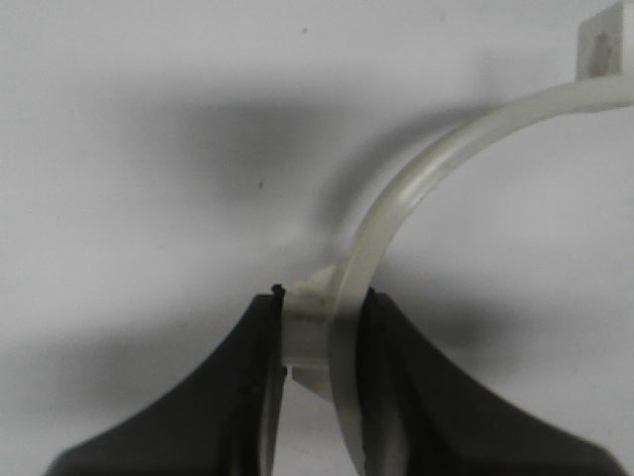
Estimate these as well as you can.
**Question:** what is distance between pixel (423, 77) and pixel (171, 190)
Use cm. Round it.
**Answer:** roughly 8 centimetres

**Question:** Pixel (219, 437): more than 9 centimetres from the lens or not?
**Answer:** no

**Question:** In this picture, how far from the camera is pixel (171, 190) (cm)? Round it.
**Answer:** roughly 14 centimetres

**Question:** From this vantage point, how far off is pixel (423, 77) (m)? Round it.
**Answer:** roughly 0.15 metres

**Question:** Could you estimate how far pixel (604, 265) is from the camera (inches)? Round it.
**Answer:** roughly 7 inches

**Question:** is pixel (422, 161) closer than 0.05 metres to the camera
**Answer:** no

